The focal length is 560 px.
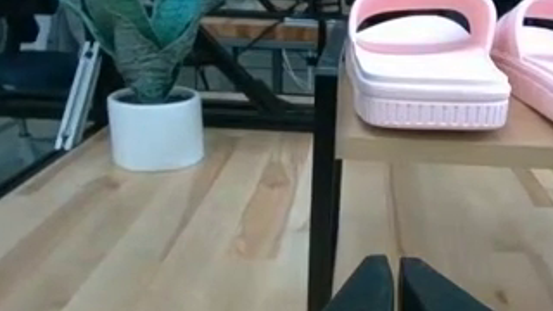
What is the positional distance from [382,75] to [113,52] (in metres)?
0.401

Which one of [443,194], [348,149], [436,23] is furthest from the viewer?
[443,194]

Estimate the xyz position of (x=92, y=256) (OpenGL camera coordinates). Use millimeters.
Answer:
(-144, -81, -465)

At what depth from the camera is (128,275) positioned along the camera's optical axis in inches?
17.28

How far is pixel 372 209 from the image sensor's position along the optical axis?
53.7 centimetres

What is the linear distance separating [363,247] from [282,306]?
4.13 inches

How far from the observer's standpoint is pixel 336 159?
286 mm

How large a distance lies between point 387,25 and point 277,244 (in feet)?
0.686

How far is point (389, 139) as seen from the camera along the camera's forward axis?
266 mm

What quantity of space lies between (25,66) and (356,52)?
2.353 ft

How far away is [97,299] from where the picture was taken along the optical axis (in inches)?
16.17

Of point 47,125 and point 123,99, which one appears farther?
point 47,125

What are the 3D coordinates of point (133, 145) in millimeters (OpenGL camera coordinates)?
(-151, 9, -632)

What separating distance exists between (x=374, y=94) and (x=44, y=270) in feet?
1.017

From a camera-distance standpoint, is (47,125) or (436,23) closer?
(436,23)

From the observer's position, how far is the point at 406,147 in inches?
10.45

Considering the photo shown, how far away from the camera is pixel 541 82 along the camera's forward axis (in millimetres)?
301

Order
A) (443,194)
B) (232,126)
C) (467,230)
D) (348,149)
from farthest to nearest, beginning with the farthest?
(232,126) → (443,194) → (467,230) → (348,149)

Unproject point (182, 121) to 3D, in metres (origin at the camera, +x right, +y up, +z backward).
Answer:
(-0.100, 0.036, -0.632)

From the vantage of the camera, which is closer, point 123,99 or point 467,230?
point 467,230

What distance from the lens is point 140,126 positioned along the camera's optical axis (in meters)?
0.622

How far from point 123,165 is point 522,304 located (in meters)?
0.445

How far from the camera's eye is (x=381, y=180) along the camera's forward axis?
1.993ft
